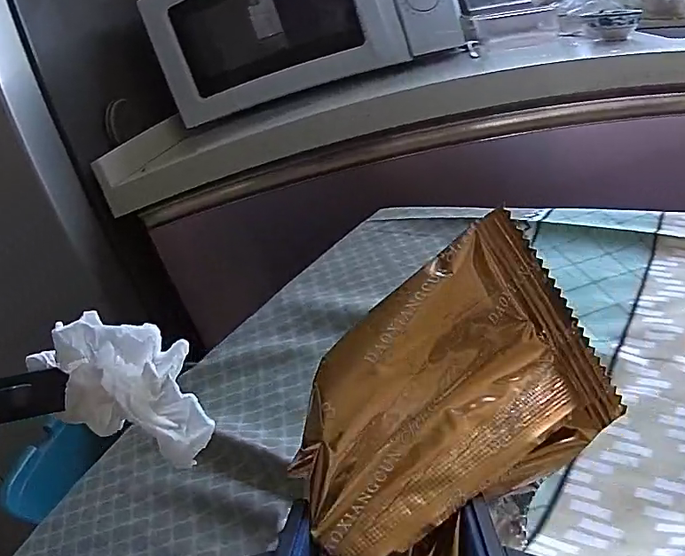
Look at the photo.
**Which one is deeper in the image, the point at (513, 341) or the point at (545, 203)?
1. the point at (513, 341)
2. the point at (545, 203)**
2

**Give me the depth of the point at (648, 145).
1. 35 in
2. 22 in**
2

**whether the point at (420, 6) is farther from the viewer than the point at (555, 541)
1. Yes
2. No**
1

